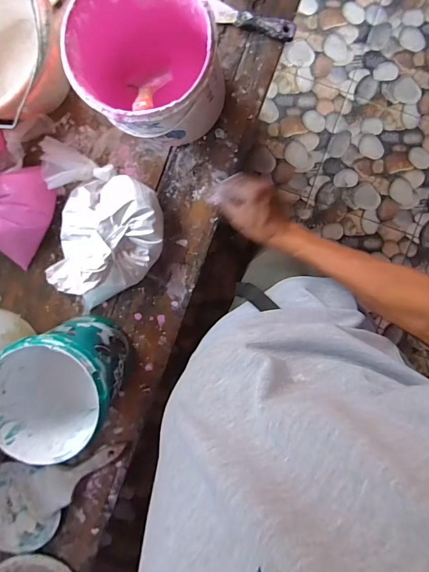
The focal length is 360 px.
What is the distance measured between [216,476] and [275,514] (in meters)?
0.063

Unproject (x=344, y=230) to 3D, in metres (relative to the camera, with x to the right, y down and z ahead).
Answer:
(0.485, -0.218, 1.318)

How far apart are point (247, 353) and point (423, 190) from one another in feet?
4.032

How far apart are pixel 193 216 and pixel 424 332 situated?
38.3 cm

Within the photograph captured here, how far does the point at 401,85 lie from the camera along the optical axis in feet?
3.837

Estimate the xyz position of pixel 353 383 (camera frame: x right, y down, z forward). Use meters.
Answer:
(0.122, 0.080, 0.332)

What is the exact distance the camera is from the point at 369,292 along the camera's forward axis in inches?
16.99

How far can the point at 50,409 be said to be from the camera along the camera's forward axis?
0.638m

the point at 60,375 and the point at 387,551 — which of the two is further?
the point at 60,375

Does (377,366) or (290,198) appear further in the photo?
(290,198)

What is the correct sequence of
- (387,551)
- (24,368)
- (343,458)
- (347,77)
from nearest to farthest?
(387,551) → (343,458) → (24,368) → (347,77)

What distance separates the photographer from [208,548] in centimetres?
27.8

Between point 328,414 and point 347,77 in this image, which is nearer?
point 328,414

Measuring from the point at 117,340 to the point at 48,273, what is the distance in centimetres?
17.3

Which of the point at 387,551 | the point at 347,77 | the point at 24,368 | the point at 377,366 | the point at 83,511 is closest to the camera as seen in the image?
the point at 387,551

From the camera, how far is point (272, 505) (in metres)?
0.239

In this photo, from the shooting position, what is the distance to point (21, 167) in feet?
1.917

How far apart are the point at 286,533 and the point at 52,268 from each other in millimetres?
434

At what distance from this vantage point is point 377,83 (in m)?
1.182

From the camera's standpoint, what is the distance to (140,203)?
54.7cm

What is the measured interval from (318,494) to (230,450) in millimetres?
79

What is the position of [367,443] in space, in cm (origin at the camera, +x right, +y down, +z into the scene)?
(9.1, 8.9, 23.0)

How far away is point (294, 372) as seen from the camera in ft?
1.169
